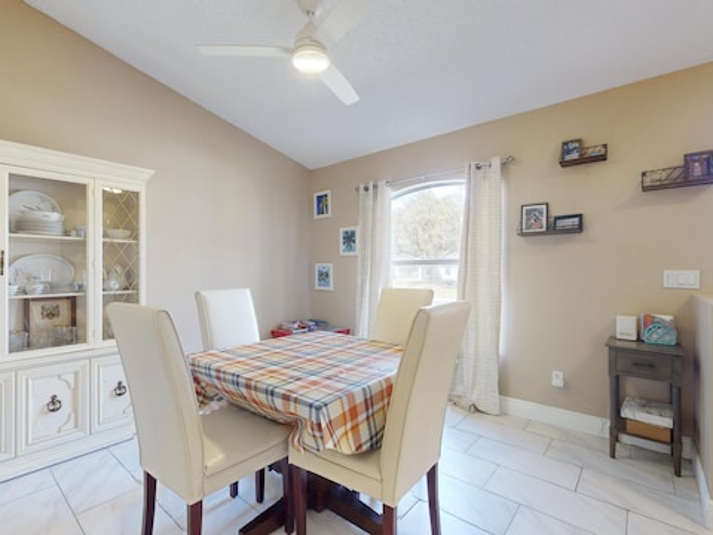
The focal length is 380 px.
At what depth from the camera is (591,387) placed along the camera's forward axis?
2.79 metres

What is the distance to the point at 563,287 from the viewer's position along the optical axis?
2895 mm

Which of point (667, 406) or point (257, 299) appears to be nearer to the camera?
point (667, 406)

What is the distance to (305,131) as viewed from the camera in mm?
3647

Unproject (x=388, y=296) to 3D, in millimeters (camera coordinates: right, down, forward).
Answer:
(213, 201, 2629)

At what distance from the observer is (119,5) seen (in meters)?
2.34

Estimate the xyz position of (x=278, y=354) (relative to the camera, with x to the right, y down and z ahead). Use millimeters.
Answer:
(-422, 464, 1988)

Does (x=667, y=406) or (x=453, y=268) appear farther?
(x=453, y=268)

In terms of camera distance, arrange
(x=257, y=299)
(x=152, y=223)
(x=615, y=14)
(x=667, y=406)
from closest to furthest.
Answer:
(x=615, y=14) < (x=667, y=406) < (x=152, y=223) < (x=257, y=299)

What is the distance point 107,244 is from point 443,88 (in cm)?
268

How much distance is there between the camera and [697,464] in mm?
2213

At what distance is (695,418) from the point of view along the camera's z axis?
2391 mm

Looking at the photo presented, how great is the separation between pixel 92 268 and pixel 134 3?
1722 mm

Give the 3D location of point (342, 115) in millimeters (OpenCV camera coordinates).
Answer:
(-134, -1337, 3296)

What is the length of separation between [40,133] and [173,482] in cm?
254

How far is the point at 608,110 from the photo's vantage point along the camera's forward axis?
2704 mm

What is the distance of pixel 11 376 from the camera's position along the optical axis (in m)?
2.07

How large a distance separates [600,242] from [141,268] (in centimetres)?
332

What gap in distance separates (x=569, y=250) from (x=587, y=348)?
721 mm

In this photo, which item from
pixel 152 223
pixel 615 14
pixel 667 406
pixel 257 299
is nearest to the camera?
pixel 615 14

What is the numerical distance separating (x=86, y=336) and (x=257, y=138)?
8.07 ft

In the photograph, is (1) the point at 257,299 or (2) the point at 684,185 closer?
(2) the point at 684,185

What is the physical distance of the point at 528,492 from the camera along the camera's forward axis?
82.1 inches
